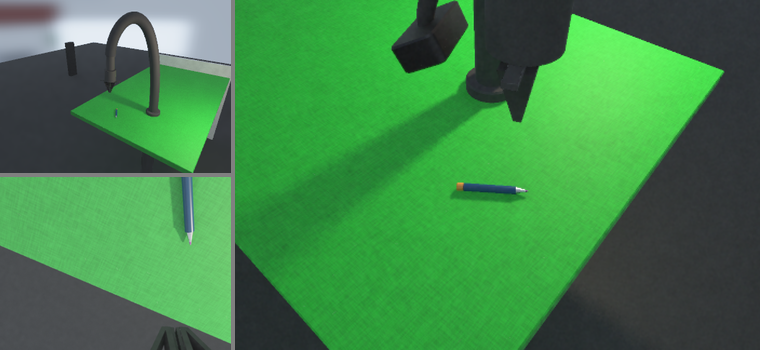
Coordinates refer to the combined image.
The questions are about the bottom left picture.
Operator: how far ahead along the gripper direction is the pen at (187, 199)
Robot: about 6.1 in
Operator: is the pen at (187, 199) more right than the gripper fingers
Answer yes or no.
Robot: yes
